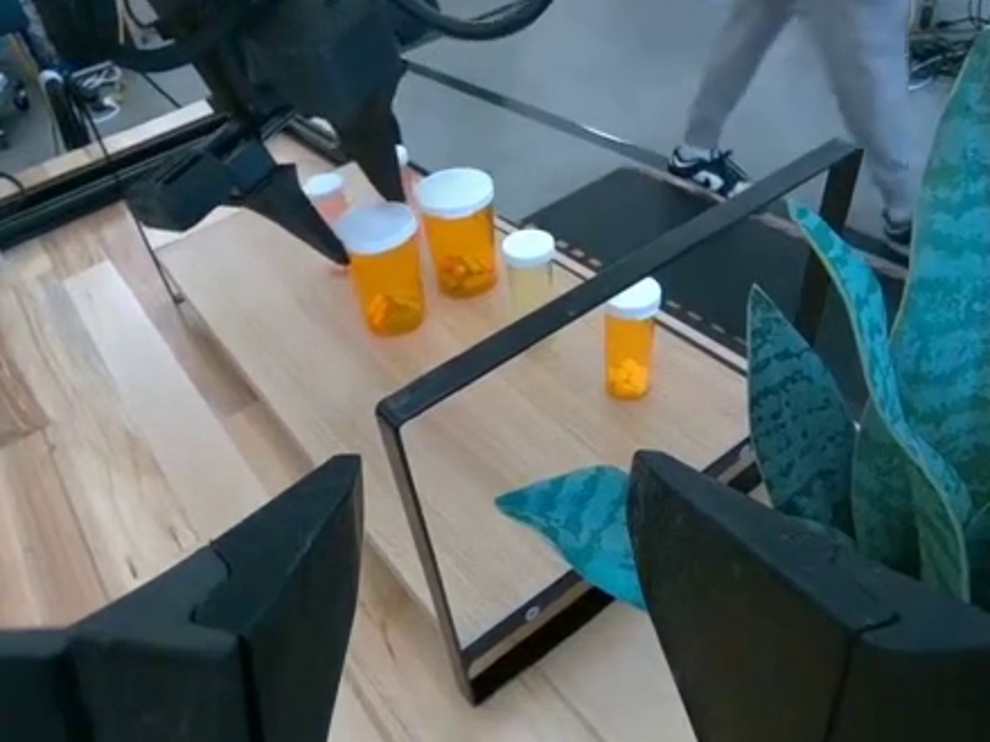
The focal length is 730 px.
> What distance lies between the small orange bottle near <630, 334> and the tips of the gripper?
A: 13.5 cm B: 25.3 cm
B
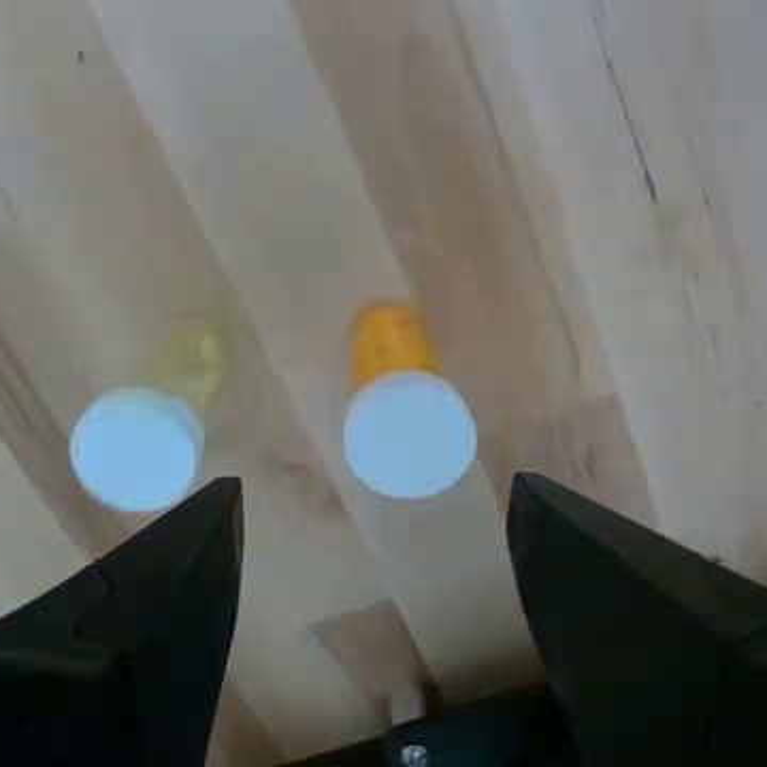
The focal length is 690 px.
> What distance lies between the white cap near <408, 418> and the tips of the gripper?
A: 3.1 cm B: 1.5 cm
A
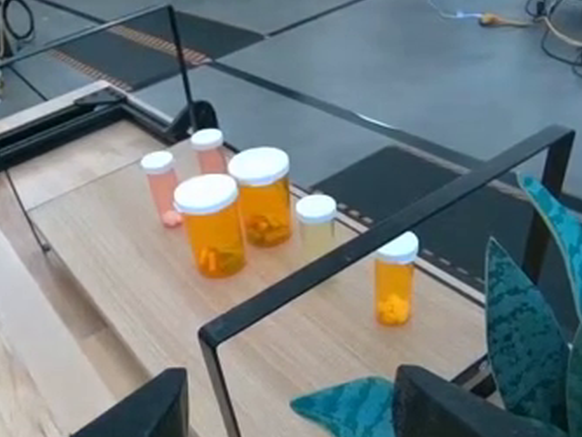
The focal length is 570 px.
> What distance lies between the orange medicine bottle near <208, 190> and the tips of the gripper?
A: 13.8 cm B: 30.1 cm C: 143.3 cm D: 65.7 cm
B
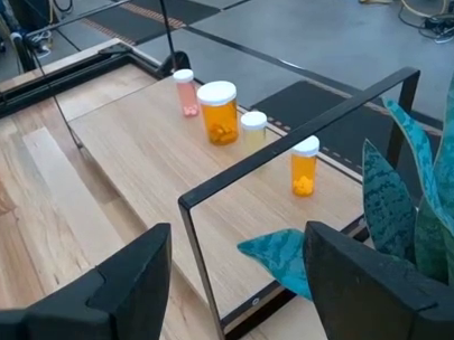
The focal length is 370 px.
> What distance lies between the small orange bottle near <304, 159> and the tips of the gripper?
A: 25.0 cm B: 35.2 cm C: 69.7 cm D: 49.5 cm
A
